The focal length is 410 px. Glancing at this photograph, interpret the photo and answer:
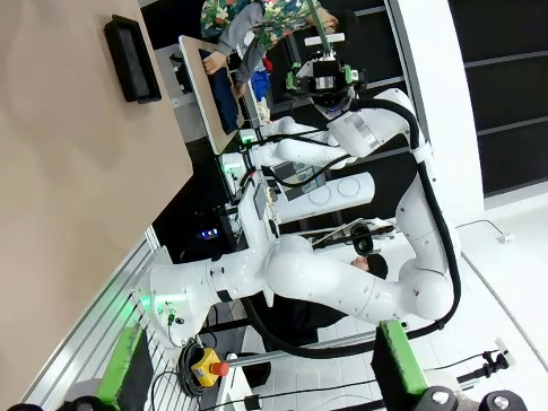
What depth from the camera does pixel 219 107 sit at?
210.4 centimetres

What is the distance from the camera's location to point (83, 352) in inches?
24.72

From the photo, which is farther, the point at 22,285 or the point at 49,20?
the point at 49,20

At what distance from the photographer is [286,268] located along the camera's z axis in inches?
33.86

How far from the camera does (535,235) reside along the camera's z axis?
13.089 ft

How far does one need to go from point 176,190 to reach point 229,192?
3.660ft

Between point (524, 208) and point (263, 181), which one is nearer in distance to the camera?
point (263, 181)

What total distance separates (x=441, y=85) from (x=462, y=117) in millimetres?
480

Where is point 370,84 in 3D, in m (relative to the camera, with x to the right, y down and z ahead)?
(1.142, -1.445, 4.640)

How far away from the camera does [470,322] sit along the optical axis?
3193 mm

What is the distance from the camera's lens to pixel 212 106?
1.995 metres

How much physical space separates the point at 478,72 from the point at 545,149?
1.485 m

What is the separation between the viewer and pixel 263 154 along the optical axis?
2017mm

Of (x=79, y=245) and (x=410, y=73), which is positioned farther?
(x=410, y=73)

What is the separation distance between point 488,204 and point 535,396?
3134mm

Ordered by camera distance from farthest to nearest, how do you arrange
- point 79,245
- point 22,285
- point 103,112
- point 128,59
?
1. point 128,59
2. point 103,112
3. point 79,245
4. point 22,285

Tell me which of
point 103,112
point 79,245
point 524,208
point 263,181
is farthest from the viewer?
point 524,208

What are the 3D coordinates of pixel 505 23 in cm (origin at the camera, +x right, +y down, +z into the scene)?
(293.3, -232.4, 425.3)

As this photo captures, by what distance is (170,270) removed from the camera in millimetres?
944

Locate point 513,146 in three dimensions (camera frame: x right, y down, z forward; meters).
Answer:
(3.164, -0.802, 4.746)

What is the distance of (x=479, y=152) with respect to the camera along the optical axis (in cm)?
480.8

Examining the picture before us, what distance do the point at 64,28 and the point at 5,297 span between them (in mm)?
439

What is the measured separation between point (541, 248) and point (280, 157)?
133.26 inches
